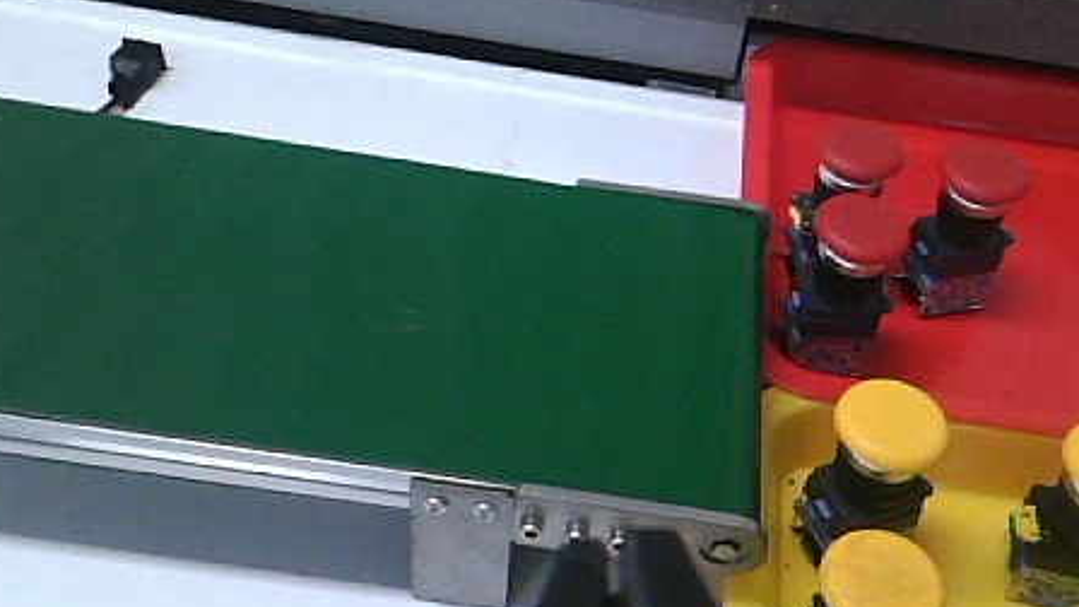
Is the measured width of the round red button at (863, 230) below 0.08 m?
Yes.
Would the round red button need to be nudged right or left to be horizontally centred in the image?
Left.
